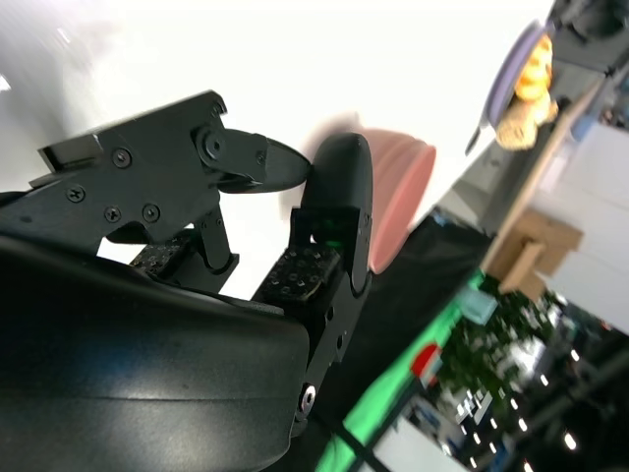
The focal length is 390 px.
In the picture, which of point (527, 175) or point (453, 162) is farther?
point (527, 175)

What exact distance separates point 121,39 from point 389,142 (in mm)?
206

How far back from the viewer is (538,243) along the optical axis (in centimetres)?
195.3

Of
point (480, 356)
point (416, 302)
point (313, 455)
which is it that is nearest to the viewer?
point (313, 455)

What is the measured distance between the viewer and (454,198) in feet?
6.70

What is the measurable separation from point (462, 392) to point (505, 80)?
11.460ft

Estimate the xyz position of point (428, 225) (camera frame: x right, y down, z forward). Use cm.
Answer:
(32.9, -3.8, 114.4)

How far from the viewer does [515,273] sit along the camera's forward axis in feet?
6.67

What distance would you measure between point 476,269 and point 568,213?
51.79 inches

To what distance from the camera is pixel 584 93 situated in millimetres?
1557

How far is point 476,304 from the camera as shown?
3.398 ft

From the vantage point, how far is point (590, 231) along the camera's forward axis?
200.7cm

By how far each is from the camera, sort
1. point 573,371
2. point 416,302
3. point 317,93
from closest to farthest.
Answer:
point 317,93
point 416,302
point 573,371

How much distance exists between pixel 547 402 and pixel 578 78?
11.732 ft

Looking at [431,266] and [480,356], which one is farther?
[480,356]

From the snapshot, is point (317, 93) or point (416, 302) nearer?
point (317, 93)

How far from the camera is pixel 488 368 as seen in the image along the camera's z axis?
3.47m

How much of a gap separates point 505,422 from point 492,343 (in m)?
1.16

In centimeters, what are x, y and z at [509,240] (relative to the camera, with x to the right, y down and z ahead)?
(101.2, 1.1, 203.1)

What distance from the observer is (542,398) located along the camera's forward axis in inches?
156.75

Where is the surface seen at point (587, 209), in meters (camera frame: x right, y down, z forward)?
(1.381, -0.146, 1.961)

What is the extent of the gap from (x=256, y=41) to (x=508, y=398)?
4176mm

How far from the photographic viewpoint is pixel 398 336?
0.98 m
